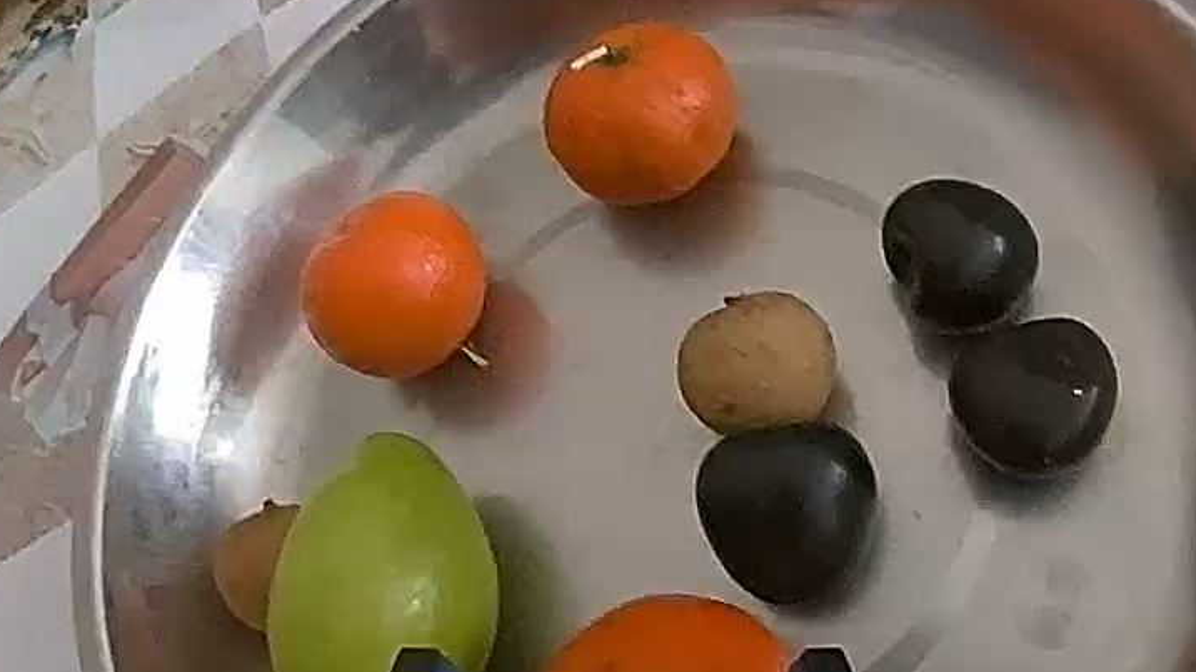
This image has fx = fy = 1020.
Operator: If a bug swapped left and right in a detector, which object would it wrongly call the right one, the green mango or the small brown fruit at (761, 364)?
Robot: the green mango
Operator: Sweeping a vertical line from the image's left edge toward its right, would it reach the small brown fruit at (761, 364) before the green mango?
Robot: no
